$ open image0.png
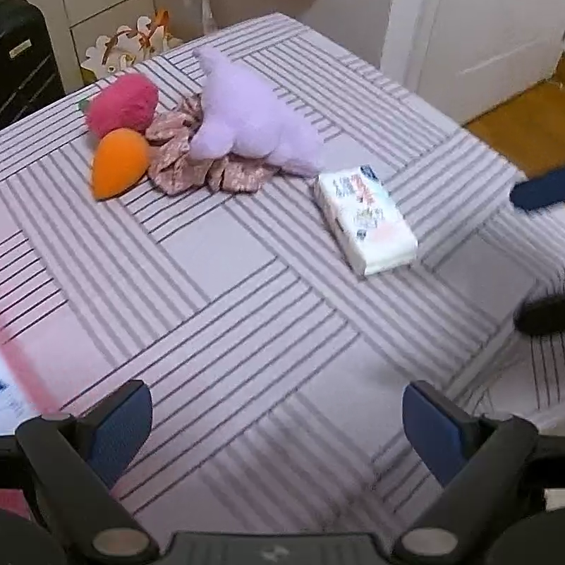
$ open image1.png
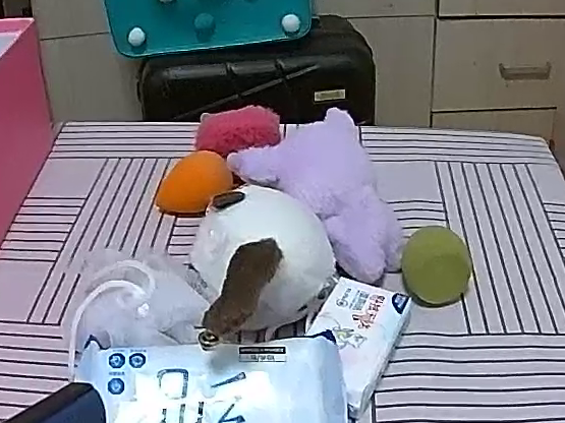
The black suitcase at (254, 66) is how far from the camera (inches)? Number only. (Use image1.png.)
42.7
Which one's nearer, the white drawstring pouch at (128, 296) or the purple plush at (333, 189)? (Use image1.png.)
white drawstring pouch
